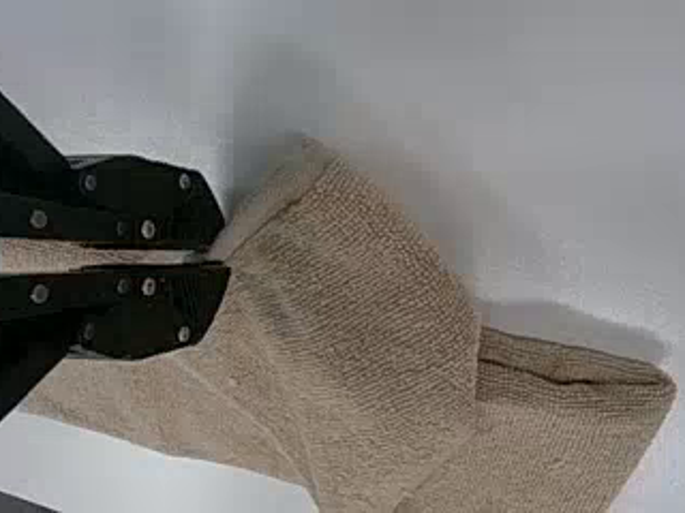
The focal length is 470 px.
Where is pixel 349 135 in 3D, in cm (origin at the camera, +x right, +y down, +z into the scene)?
(0.3, -4.5, 17.2)

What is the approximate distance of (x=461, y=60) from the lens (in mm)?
147

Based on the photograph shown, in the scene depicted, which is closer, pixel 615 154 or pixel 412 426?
pixel 615 154

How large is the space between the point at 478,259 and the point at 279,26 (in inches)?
4.47

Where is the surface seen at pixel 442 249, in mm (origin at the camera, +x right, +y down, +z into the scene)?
(41, -3, 188)

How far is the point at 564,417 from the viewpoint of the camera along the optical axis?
186 mm

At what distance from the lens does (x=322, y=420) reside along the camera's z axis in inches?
8.39

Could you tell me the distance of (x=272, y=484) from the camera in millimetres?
333

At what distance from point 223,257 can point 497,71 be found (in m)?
0.127

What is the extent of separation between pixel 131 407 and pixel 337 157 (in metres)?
0.222

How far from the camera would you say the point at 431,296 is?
0.603ft

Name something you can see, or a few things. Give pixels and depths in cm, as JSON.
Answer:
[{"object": "towel", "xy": [354, 289], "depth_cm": 19.1}]

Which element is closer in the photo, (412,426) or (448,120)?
(448,120)

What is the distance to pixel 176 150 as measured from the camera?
198 mm

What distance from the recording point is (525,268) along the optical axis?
0.182 metres

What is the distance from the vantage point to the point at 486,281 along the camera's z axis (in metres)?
0.191

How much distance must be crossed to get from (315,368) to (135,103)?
13.0 cm

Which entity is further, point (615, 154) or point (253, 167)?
point (253, 167)
